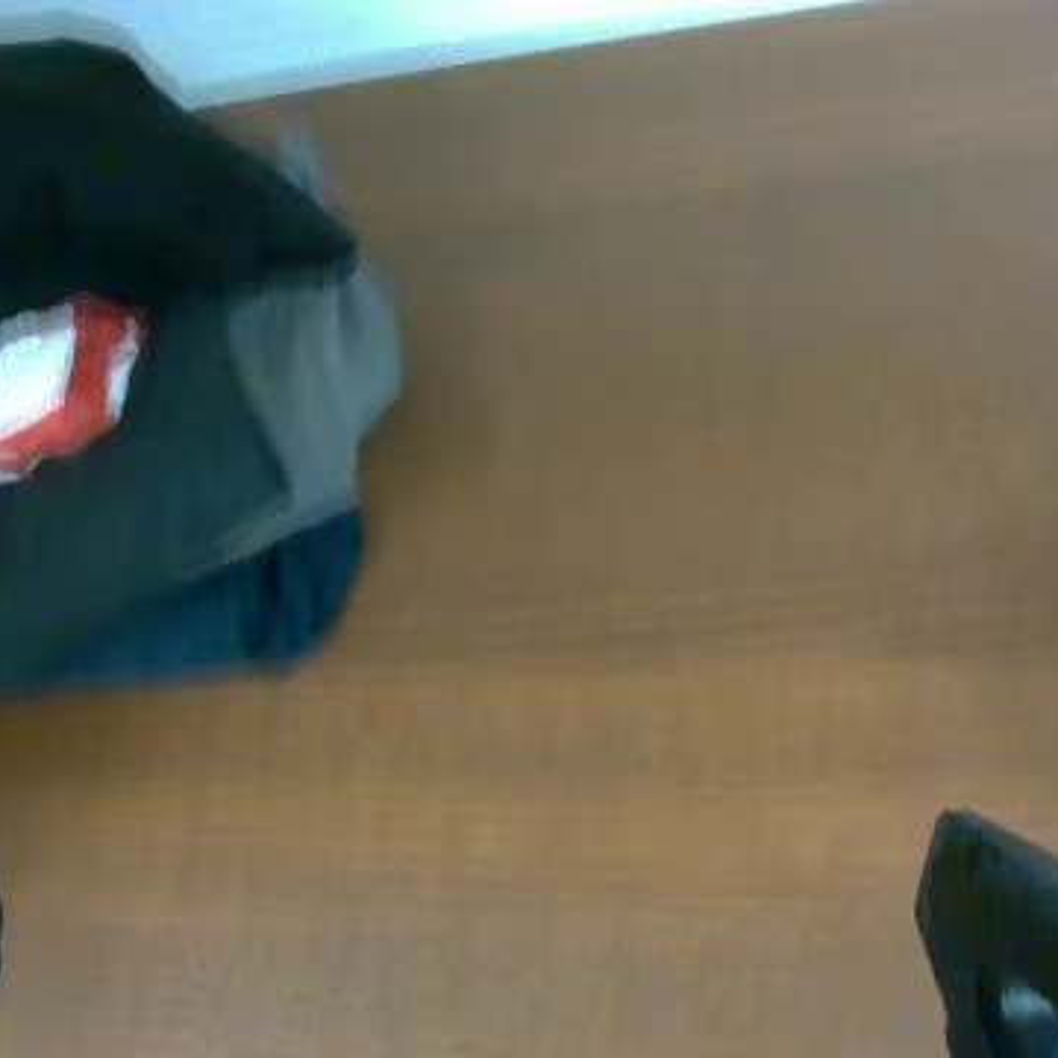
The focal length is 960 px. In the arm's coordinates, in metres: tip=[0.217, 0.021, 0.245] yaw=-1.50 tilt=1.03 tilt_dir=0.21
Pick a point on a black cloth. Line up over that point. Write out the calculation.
Black cloth: at (10, 186)
Spot straight below the gripper: (629, 1044)
Offset right in the picture ≈ -0.174 m
Offset up in the picture ≈ 0.242 m
Picture right, in the arm's axes = (cos(yaw), sin(yaw)) = (cos(-1.50), sin(-1.50)) = (0.071, -0.997)
Picture up, in the arm's axes = (-sin(yaw), cos(yaw)) = (0.997, 0.071)
Move = offset right × picture right + offset up × picture up = -0.174 × (0.071, -0.997) + 0.242 × (0.997, 0.071) = (0.229, 0.191) m
New position = tip + move = (0.217, 0.021) + (0.229, 0.191) = (0.446, 0.212) m
Distance to move = √(0.229² + 0.191²) = 0.298 m
Lined up before the move (within 0.02 m)? 0.298 ≥ 0.02, so no
